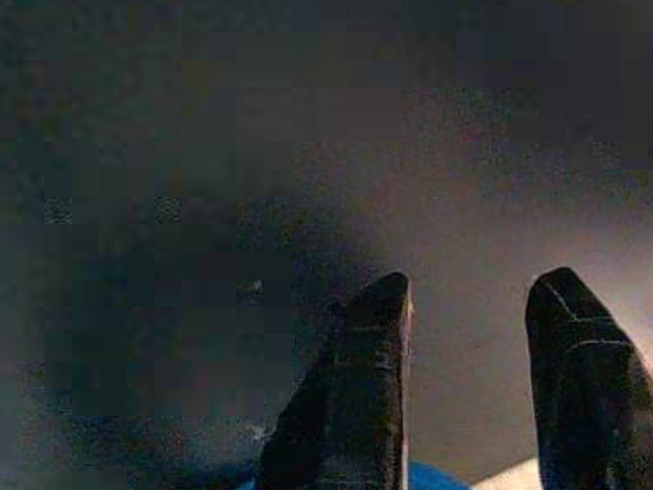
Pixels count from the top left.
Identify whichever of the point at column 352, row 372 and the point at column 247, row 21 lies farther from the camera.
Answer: the point at column 247, row 21
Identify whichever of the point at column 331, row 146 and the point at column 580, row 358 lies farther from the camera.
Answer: the point at column 331, row 146
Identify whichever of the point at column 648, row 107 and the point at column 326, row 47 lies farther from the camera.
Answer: the point at column 648, row 107
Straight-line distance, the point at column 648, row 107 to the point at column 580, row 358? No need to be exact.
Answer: 32 centimeters
